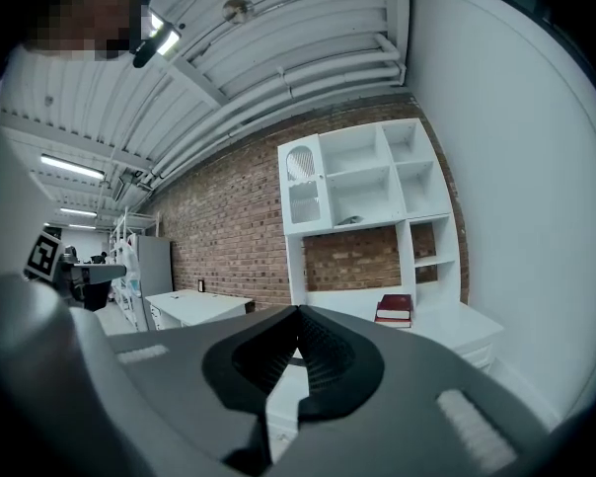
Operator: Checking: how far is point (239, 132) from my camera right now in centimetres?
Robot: Roughly 140 centimeters
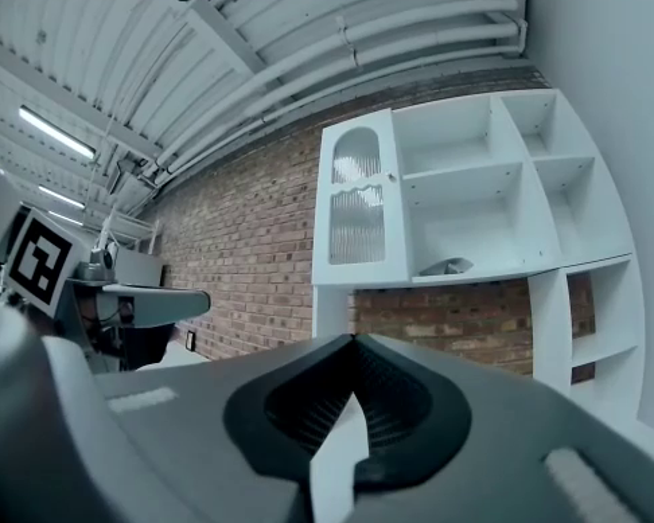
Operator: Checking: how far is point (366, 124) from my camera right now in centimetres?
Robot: Roughly 65 centimeters
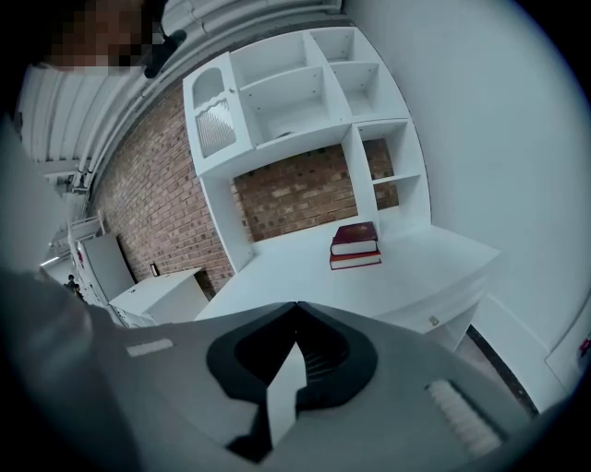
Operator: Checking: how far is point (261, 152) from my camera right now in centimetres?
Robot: Roughly 55 centimeters
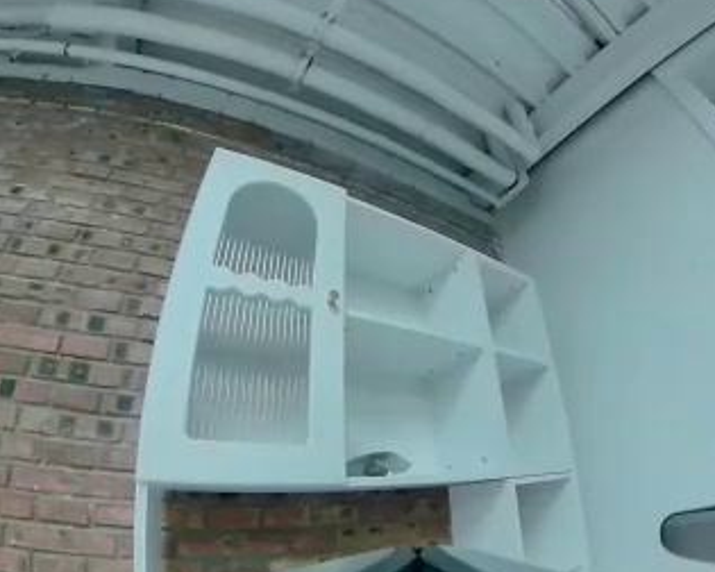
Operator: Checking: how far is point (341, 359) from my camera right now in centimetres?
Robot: Roughly 58 centimeters
